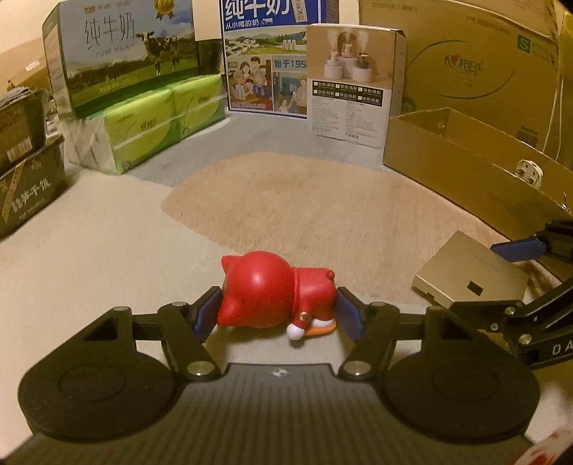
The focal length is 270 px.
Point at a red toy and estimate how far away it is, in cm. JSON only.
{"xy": [265, 293], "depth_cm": 12.5}
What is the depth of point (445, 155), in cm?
23.8
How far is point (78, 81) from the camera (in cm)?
26.2
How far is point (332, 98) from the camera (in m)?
0.358
